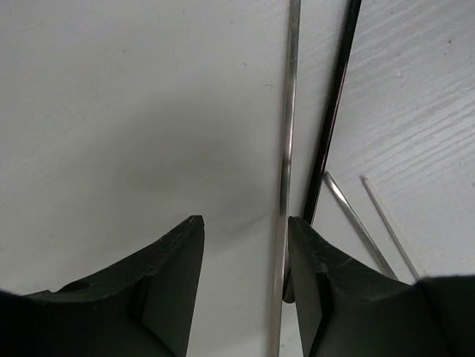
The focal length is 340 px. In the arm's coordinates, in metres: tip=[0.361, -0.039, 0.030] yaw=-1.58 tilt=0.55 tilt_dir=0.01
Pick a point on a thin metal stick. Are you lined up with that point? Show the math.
Thin metal stick: pixel (286, 148)
Where the gripper would land: (244, 207)
Error right in the image ≈ 0.020 m
Error up in the image ≈ 0.029 m
Image right, in the arm's axes = (cos(yaw), sin(yaw)) = (cos(-1.58), sin(-1.58)) = (-0.009, -1.000)
Image up, in the arm's axes = (-sin(yaw), cos(yaw)) = (1.000, -0.009)
Move = error right * image right + error up * image up = 0.020 * (-0.009, -1.000) + 0.029 * (1.000, -0.009) = (0.029, -0.020) m
New position = tip + move = (0.361, -0.039) + (0.029, -0.020) = (0.390, -0.059) m
Distance to move = sqrt(0.029^2 + (-0.020)^2) = 0.035 m
Lined up (within 0.02 m)? 0.035 >= 0.02, so no
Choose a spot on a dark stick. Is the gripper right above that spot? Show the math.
Dark stick: pixel (335, 105)
Where the gripper would land: (244, 207)
Error right in the image ≈ 0.041 m
Error up in the image ≈ 0.049 m
Image right, in the arm's axes = (cos(yaw), sin(yaw)) = (cos(-1.58), sin(-1.58)) = (-0.009, -1.000)
Image up, in the arm's axes = (-sin(yaw), cos(yaw)) = (1.000, -0.009)
Move = error right * image right + error up * image up = 0.041 * (-0.009, -1.000) + 0.049 * (1.000, -0.009) = (0.049, -0.041) m
New position = tip + move = (0.361, -0.039) + (0.049, -0.041) = (0.410, -0.080) m
Distance to move = sqrt(0.049^2 + (-0.041)^2) = 0.064 m
Lined up (within 0.02 m)? 0.064 >= 0.02, so no
